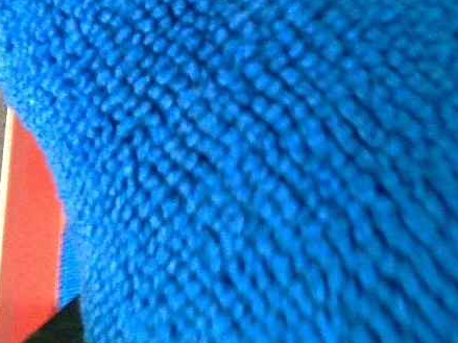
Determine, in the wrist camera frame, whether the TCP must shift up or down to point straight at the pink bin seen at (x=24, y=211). Down
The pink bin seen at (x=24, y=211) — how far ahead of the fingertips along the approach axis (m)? ~0.089 m
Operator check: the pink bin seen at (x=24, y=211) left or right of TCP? Left
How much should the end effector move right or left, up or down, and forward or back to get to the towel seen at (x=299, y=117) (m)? 0.002 m to the right; 0.038 m up; 0.022 m back
